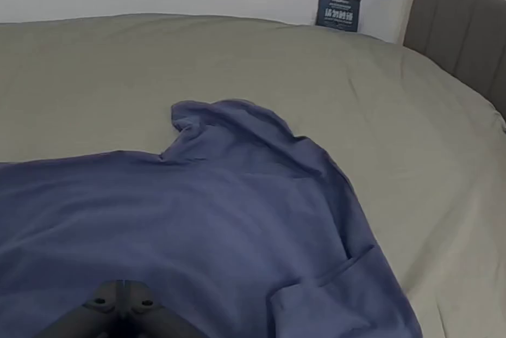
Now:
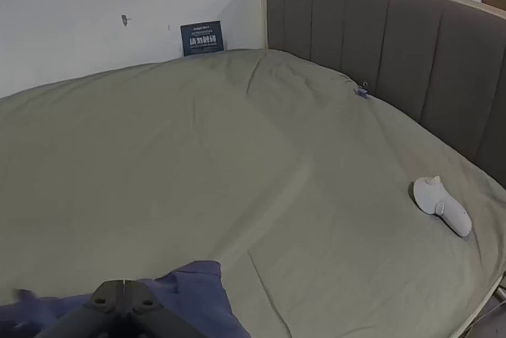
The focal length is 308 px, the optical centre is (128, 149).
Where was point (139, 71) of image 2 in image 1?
[272, 27]
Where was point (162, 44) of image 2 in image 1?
[296, 5]
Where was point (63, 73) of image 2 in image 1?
[178, 6]
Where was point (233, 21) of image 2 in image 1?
[373, 5]
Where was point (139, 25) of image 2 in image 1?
out of view
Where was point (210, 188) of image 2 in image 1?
[392, 197]
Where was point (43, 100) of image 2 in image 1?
[158, 29]
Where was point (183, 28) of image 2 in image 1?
out of view
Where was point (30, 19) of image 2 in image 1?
out of view
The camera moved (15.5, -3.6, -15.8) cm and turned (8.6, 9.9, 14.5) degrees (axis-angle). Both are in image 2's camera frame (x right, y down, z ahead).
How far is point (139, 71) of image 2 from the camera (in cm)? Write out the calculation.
Same point in image 1: (272, 27)
Lens distortion: too large to triangulate
Depth by eye: about 110.2 cm
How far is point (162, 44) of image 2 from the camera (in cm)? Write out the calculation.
Same point in image 1: (296, 5)
Lens distortion: too large to triangulate
Depth by eye: about 121.8 cm
